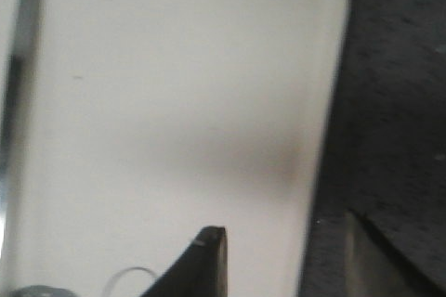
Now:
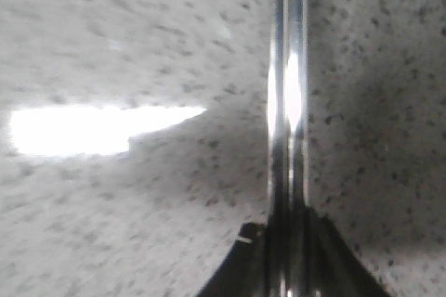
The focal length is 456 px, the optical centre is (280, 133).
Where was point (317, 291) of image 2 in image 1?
on the gripper
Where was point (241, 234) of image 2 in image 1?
on the gripper
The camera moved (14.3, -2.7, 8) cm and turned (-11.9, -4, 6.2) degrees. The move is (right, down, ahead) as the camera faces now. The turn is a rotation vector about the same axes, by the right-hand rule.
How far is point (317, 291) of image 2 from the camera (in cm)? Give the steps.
Match in image 1: it moves with the camera, so can't triangulate
Depth by eye ≈ 10.0 cm
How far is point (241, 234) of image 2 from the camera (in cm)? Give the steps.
Match in image 1: it moves with the camera, so can't triangulate
Depth by eye ≈ 10.6 cm
